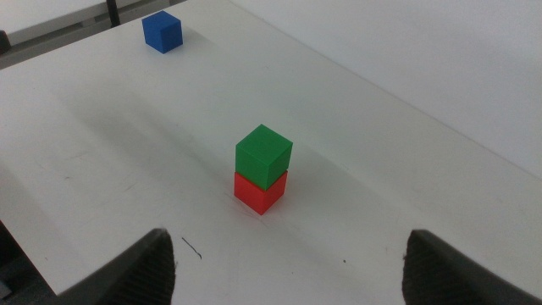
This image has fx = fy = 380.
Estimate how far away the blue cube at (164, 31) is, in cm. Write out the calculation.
True span ≈ 7.0 cm
Edges: (144, 35), (181, 29)
Span in pixels = √((181 − 144)² + (35 − 29)²) = 37 px
Distance = focal length × true span ÷ span in pixels = 380 × 7.0 ÷ 37 = 71.9 cm
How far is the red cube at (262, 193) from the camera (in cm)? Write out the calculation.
True span ≈ 6.6 cm
Edges: (234, 193), (283, 193)
Span in pixels = 283 − 234 = 49 px
Distance = focal length × true span ÷ span in pixels = 380 × 6.6 ÷ 49 = 51.2 cm
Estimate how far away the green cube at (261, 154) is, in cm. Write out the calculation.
True span ≈ 6.8 cm
Edges: (240, 140), (284, 171)
Span in pixels = √((284 − 240)² + (171 − 140)²) = 54 px
Distance = focal length × true span ÷ span in pixels = 380 × 6.8 ÷ 54 = 47.9 cm
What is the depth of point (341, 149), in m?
0.61
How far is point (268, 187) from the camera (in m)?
0.47
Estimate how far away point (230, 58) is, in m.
0.74
